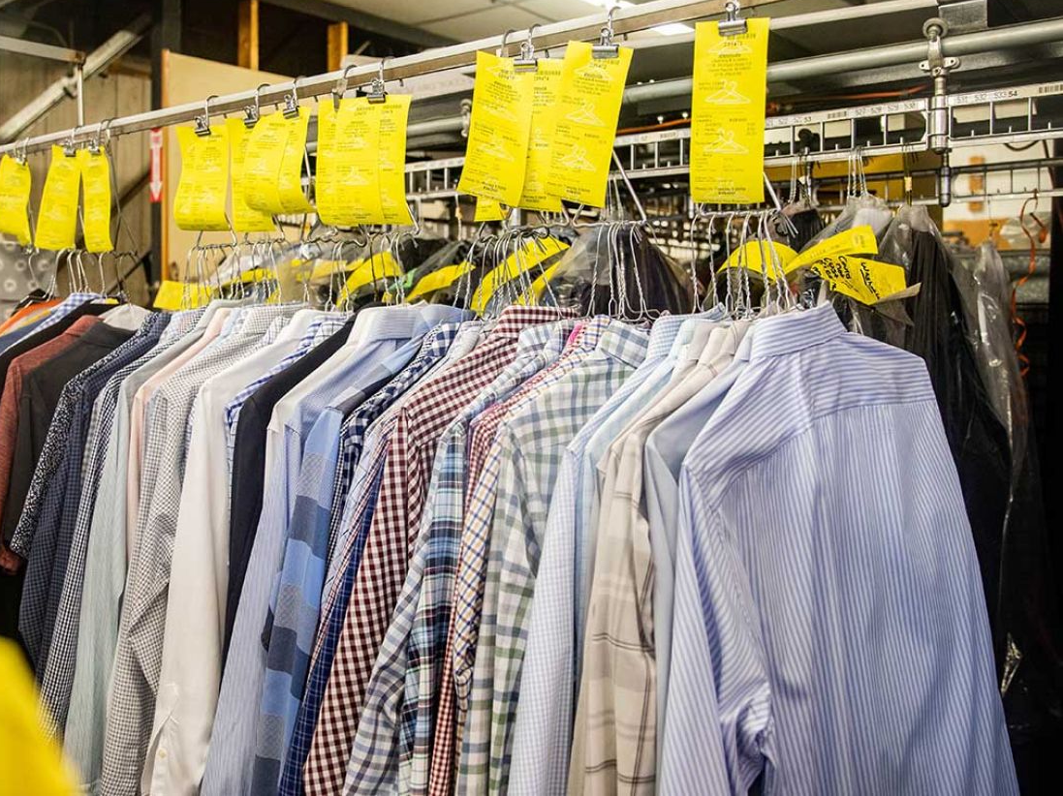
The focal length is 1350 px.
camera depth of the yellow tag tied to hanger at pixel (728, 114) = 6.7 ft.
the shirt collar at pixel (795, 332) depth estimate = 6.6 ft.
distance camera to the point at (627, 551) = 6.2 ft.
